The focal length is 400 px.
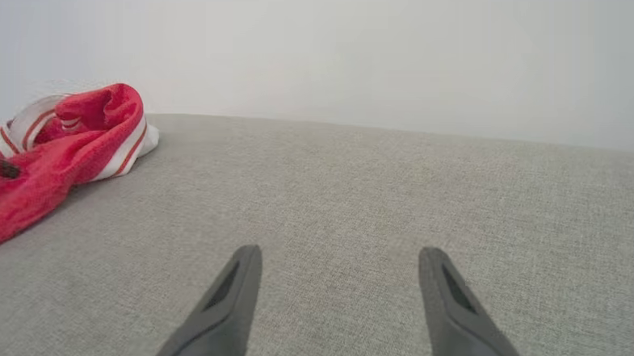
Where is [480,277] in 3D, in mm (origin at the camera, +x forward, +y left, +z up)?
(190, -80, -49)

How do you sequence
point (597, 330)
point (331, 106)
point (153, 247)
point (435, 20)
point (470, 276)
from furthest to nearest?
point (331, 106), point (435, 20), point (153, 247), point (470, 276), point (597, 330)

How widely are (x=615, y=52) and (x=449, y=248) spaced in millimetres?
377

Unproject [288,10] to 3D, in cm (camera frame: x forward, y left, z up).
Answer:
(58.2, 4.0, 24.1)

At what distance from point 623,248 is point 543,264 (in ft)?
0.138

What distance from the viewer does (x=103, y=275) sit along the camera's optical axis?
0.811 ft

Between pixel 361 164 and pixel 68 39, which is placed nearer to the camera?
pixel 361 164

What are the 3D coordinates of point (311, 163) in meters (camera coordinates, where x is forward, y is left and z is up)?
(0.328, 0.004, 0.012)

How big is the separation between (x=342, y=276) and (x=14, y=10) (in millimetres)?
928

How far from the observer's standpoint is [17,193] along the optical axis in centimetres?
31.7

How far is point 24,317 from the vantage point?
9.11 inches

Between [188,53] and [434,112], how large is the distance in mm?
427

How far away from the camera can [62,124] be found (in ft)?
1.292

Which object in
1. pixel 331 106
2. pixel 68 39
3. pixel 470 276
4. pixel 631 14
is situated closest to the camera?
pixel 470 276

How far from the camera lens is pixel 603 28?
419 mm

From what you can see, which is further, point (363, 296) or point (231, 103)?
point (231, 103)

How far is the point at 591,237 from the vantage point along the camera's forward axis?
0.200 m

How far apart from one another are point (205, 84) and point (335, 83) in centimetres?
25.1

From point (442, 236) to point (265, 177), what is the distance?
0.500 ft

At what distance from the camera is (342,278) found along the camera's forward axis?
8.16 inches

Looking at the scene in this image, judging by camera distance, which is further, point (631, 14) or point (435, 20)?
point (435, 20)

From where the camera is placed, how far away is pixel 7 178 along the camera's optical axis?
328 mm

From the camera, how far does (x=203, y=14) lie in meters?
0.648
